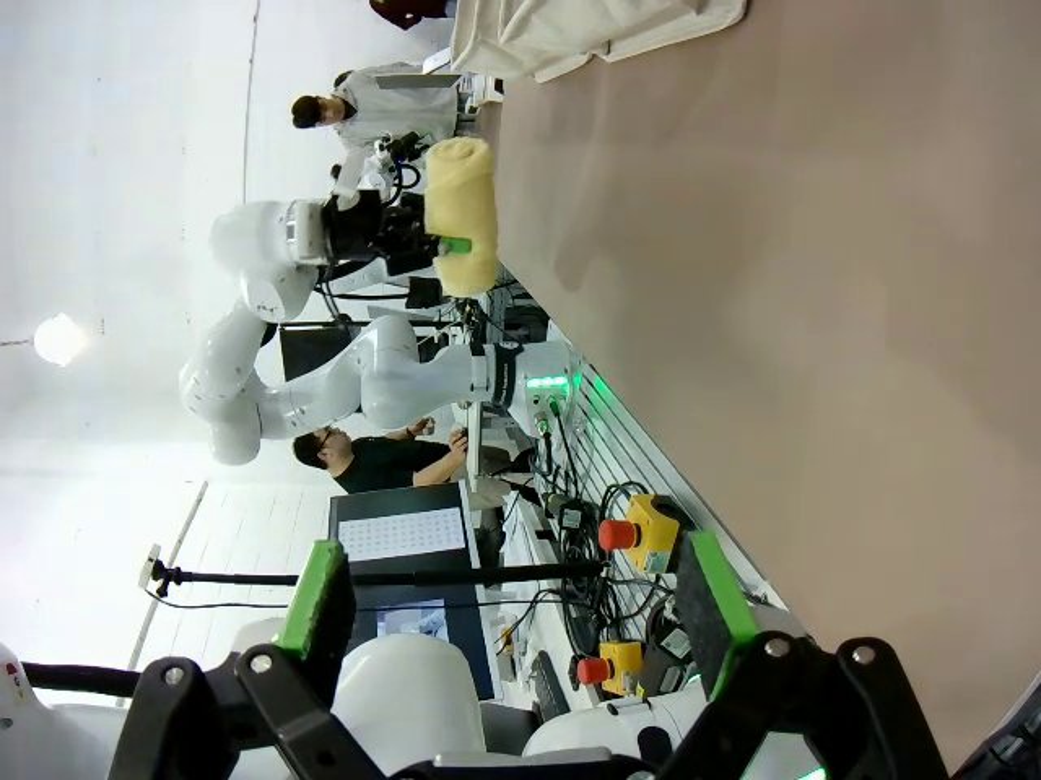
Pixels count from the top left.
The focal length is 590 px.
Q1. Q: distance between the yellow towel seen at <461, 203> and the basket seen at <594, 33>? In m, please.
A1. 0.299 m

